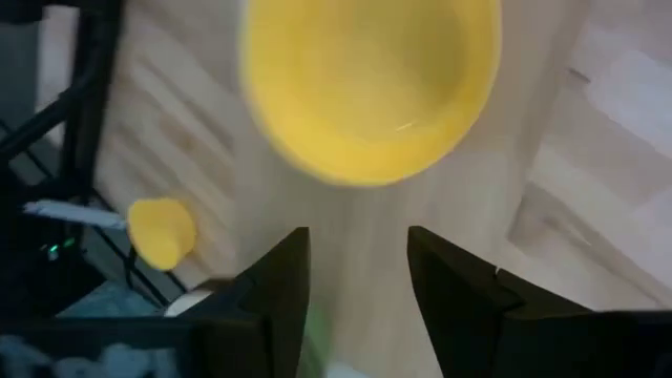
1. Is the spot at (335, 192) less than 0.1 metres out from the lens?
No.
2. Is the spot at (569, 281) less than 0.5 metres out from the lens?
Yes.
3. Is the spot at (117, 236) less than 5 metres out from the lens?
Yes.
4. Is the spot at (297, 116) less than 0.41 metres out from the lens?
Yes.
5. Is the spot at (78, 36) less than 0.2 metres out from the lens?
No.
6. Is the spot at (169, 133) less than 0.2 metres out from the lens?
No.
